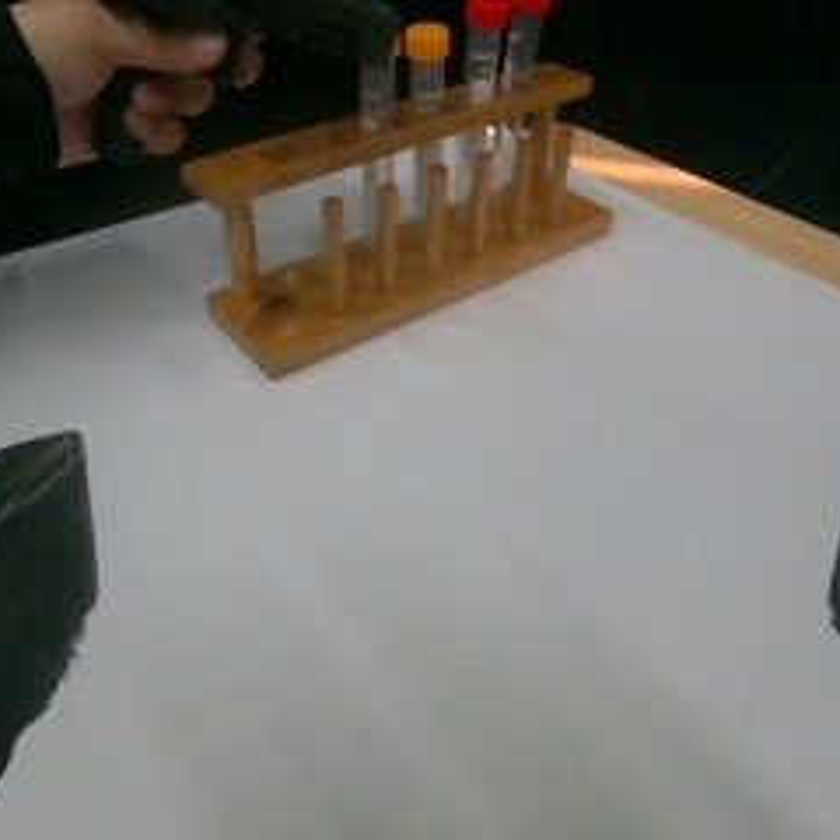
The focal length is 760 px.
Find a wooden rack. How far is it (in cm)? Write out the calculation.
Position in the image: (299, 309)
Edge pixels: (382, 130), (430, 309)
Span in the image = sqrt((430 - 382)**2 + (309 - 130)**2) = 185 px
Real span ~ 9.1 cm
Depth = focal length * real span / span in the image = 760 * 9.1 / 185 = 37.4 cm
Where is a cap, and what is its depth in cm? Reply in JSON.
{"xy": [428, 36], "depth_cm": 36.0}
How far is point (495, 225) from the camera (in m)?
0.44
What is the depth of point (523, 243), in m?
0.43
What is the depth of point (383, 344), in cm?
38.4
